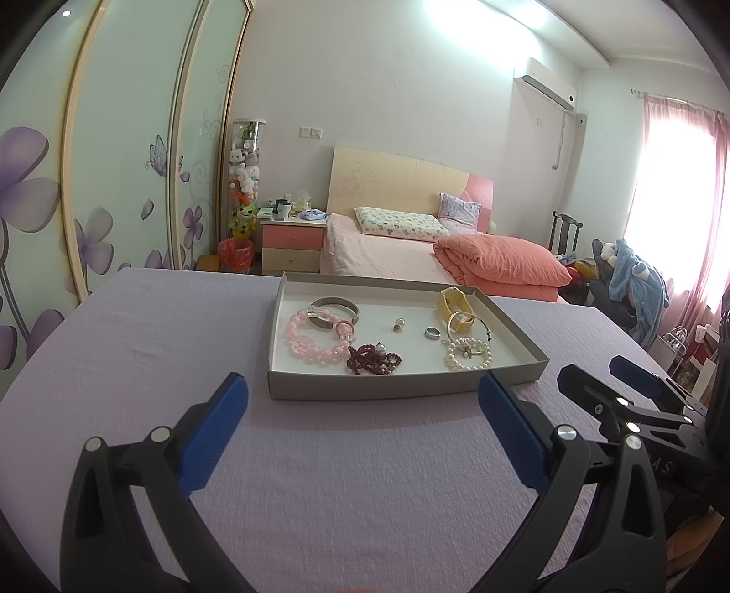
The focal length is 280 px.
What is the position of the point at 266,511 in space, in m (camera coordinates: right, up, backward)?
(-0.066, -0.146, -0.142)

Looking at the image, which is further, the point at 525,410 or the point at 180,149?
the point at 180,149

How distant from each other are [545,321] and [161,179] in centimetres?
157.3

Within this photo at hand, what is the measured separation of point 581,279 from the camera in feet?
6.247

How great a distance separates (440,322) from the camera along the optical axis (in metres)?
0.404

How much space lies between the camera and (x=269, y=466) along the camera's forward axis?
175mm

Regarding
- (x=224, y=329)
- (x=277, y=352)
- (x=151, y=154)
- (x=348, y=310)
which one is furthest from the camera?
(x=151, y=154)

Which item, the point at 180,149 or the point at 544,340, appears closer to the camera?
the point at 544,340

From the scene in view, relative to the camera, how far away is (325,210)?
218.0 centimetres

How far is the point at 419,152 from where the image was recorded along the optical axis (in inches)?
82.70

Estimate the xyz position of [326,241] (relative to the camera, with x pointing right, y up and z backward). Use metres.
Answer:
(-0.255, 0.383, -1.871)

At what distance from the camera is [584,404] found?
10.7 centimetres

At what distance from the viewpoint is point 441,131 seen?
2.036m

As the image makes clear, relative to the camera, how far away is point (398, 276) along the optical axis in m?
1.328

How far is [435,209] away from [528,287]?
1236mm

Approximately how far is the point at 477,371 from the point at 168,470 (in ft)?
0.900

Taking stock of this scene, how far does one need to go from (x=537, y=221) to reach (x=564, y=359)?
2.946m
